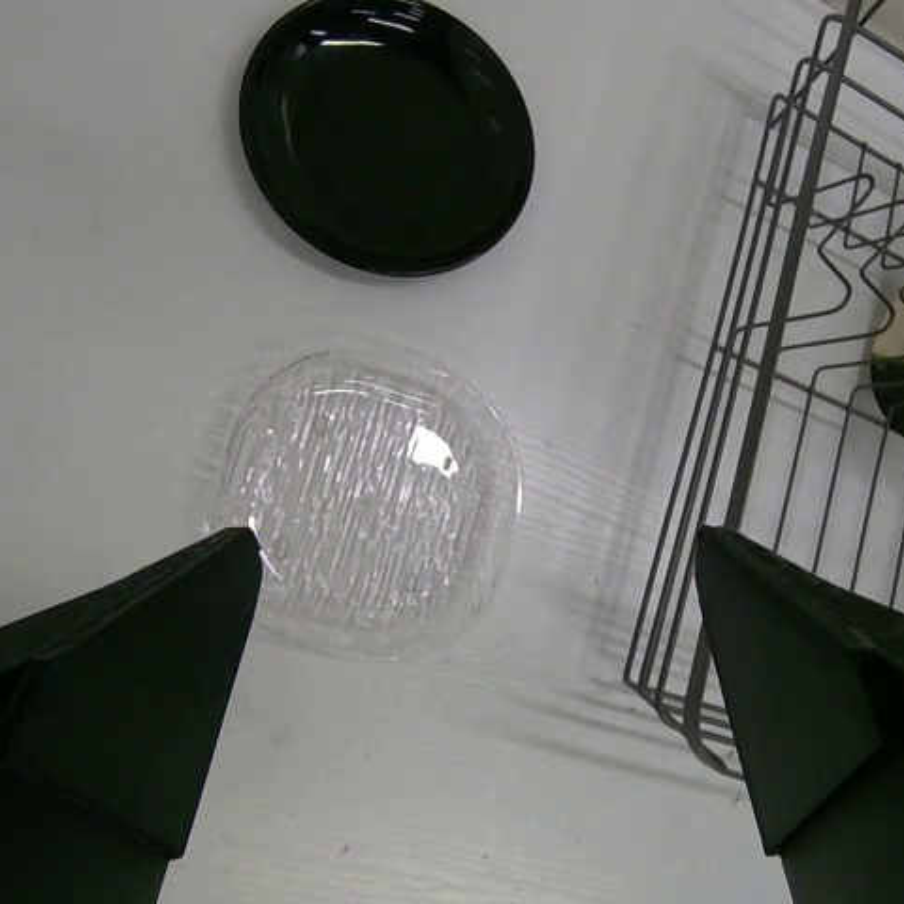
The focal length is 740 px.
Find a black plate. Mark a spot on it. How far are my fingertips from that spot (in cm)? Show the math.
Where the fingertips would meet: pixel (471, 542), depth ≈ 14.9 cm
Black plate: pixel (387, 132), depth ≈ 37.6 cm
Ahead = object depth - fingertip depth = 37.6 - 14.9 = 22.7 cm
Right of the fingertips ≈ -5.2 cm
Down from the fingertips ≈ -18.5 cm
Distance = sqrt(ahead^2 + right^2 + down^2) = sqrt(22.7^2 + (-5.2)^2 + (-18.5)^2) = 29.7 cm
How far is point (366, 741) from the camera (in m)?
0.357
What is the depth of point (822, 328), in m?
0.463
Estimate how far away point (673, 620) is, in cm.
41.3
